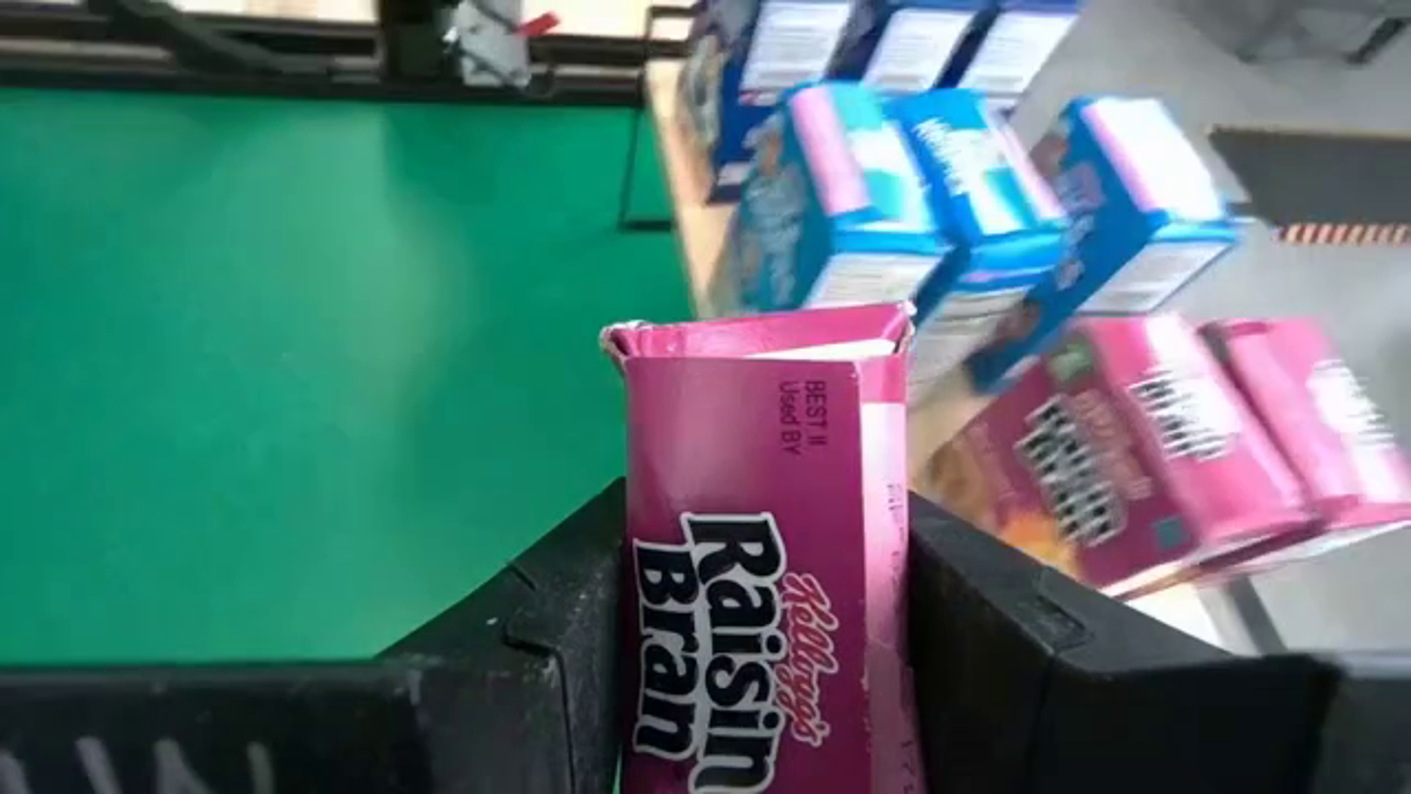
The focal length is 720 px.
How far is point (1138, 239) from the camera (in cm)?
25.6
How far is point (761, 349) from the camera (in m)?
0.085
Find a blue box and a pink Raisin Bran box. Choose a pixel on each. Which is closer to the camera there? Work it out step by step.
Blue box: pixel (997, 208), depth: about 23.3 cm
Pink Raisin Bran box: pixel (766, 687), depth: about 7.7 cm
Compare the depths: 7.7 < 23.3
Answer: pink Raisin Bran box
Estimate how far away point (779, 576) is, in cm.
7.8
